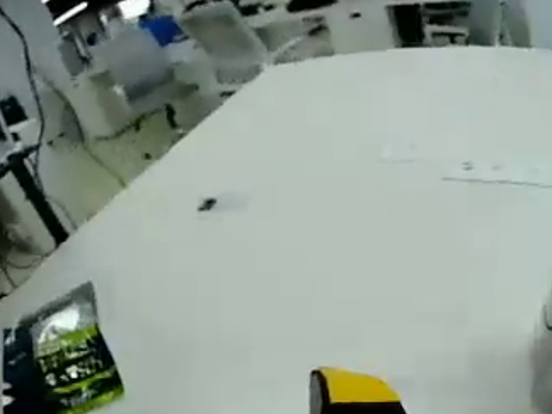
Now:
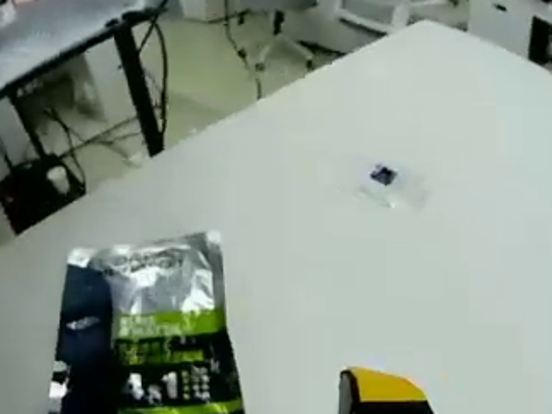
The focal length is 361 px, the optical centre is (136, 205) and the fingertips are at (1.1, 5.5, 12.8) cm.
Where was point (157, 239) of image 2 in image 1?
[58, 295]
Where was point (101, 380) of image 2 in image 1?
[32, 385]
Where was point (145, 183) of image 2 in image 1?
[48, 267]
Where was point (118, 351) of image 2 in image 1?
[39, 365]
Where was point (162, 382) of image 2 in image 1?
[67, 372]
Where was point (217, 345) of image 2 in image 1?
[97, 341]
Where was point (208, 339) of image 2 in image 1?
[91, 340]
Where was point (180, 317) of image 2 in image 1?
[73, 334]
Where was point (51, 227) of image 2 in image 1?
out of view
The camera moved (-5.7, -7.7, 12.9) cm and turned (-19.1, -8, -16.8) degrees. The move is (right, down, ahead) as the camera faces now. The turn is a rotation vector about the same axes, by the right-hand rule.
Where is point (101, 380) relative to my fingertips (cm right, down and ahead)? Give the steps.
Match in image 1: (32, 385)
Lens distortion: noticeable, but triangulation still works here
Corrected for the turn = (32, 385) rotated by (19.1, 8, 16.8) degrees = (66, 224)
Disparity in y = 224 - 380 = -156 px
Pixels from centre = 224 - 205 = 19 px
Depth = (focal length * move down - pixels from centre * move ahead) / disparity = (361 * (-7.7) - 19 * 12.9) / (-156) = (-2779.7 - 245.1) / (-156) = -3024.8 / (-156) = 19.4 cm
Right of the camera ~ -2.1 cm
Down from the camera ~ 10.3 cm
From the fingertips = (right, down, depth) - fingertips = (-2.1, 10.3, 19.4) - (1.1, 5.5, 12.8) = (-3.2, 4.8, 6.6) cm
Between the fingers? no
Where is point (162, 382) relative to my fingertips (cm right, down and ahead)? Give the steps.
Match in image 1: (67, 372)
Lens distortion: noticeable, but triangulation still works here
Corrected for the turn = (67, 372) rotated by (19.1, 8, 16.8) degrees = (97, 224)
Disparity in y = 224 - 382 = -158 px
Pixels from centre = 224 - 205 = 19 px
Depth = (focal length * move down - pixels from centre * move ahead) / disparity = (361 * (-7.7) - 19 * 12.9) / (-158) = (-2779.7 - 245.1) / (-158) = -3024.8 / (-158) = 19.1 cm
Right of the camera ~ 1.5 cm
Down from the camera ~ 10.2 cm
From the fingertips = (right, down, depth) - fingertips = (1.5, 10.2, 19.1) - (1.1, 5.5, 12.8) = (0.4, 4.7, 6.3) cm
Between the fingers? no
